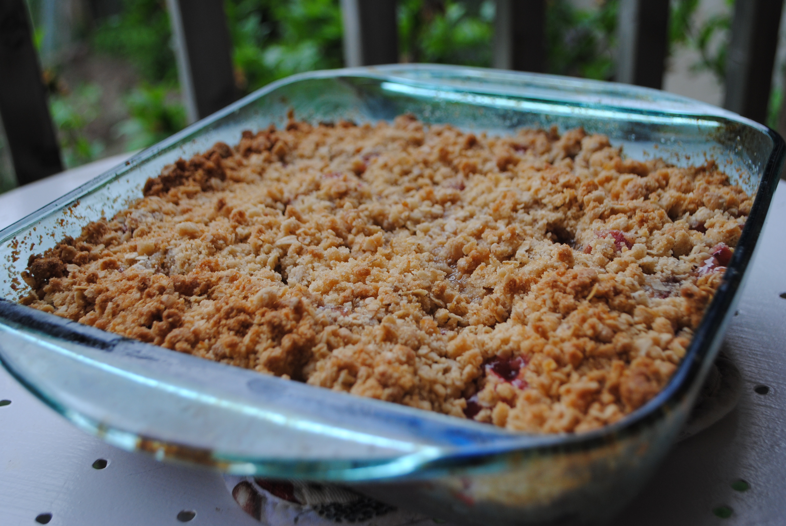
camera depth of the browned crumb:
30.4 centimeters
